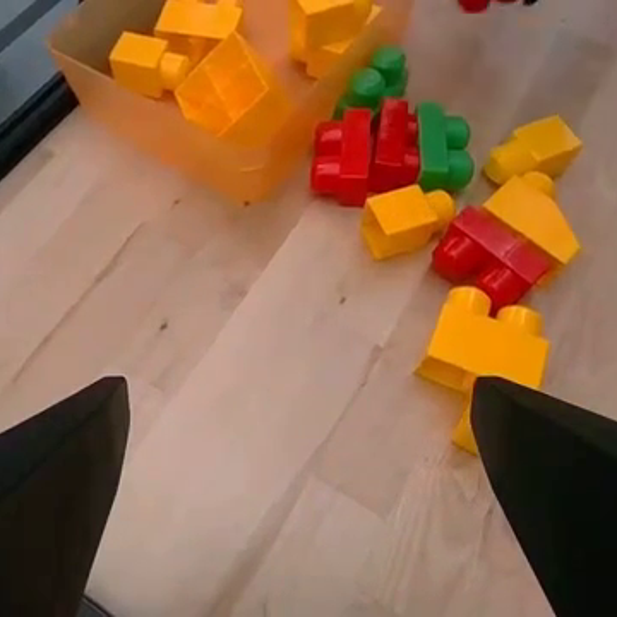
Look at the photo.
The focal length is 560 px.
### Determine the axial distance between the fingertips and the orange tray at [124, 95]. (in meters)
0.294 meters

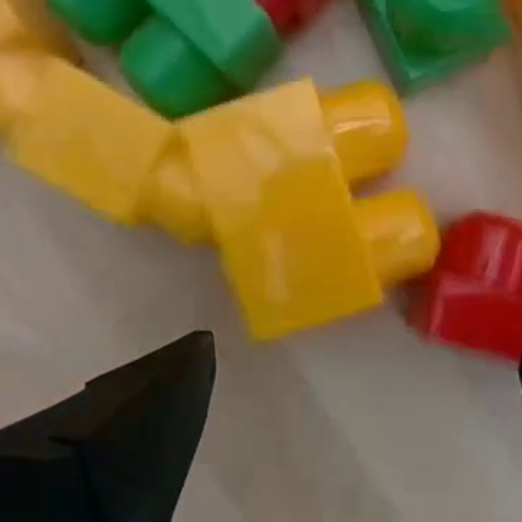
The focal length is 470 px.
### Determine the axial distance between the fingertips and the yellow block at [280, 218]. (in meters)
0.035 meters

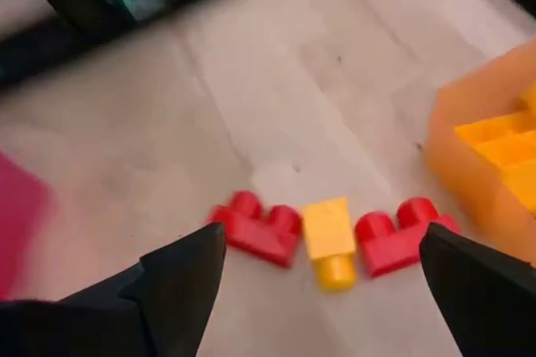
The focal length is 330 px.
### Determine the axial distance between the fingertips and the yellow brick at [328, 240]. (in meters)
0.110 meters

